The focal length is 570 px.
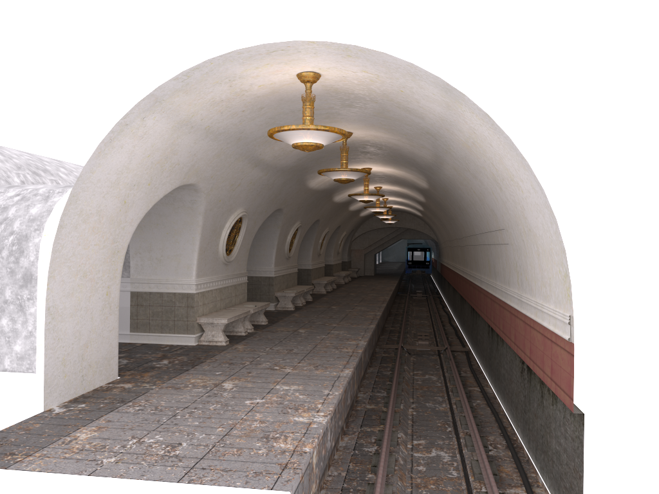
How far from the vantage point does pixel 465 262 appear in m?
17.2

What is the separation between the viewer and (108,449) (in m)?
5.21

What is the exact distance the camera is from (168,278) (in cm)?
1071

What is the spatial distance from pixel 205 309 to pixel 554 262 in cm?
712

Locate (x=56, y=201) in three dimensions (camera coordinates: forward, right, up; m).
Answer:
(8.65, -4.13, 0.70)

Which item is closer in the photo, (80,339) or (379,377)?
(80,339)

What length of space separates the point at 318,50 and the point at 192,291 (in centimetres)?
586

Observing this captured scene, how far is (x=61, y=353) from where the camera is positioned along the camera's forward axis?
21.8ft

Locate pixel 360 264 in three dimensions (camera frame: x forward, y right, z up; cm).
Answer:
(3646, 199, -113)

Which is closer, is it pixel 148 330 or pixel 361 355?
pixel 361 355

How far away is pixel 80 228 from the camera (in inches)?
266

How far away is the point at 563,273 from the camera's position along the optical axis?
576 cm

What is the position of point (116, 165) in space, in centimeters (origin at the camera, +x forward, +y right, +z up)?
(683, -255, 97)

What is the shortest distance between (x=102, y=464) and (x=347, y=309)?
1232 cm

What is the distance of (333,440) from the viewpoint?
6.69 metres

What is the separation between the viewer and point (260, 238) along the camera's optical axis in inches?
650

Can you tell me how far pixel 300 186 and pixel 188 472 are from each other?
423 inches

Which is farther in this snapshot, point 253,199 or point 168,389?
point 253,199

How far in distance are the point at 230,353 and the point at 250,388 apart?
2.48 m

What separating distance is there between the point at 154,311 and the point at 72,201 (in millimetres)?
4698

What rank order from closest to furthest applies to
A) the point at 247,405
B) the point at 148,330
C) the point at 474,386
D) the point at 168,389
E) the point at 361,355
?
1. the point at 247,405
2. the point at 168,389
3. the point at 361,355
4. the point at 148,330
5. the point at 474,386

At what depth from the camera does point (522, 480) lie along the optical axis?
701 centimetres

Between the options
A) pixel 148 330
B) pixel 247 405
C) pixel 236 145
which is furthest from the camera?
pixel 148 330
